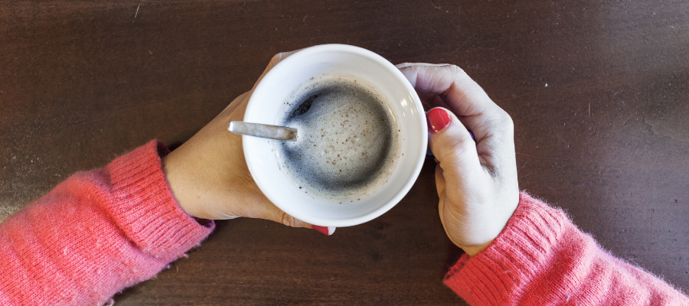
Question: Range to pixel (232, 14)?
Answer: About 31.9cm

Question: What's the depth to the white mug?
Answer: About 23.6cm

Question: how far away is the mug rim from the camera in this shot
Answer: About 21.8cm

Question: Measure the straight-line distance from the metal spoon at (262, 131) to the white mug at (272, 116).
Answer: About 2.2cm

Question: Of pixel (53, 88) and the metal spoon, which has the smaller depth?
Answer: The metal spoon

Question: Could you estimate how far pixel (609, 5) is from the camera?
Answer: About 32.0cm

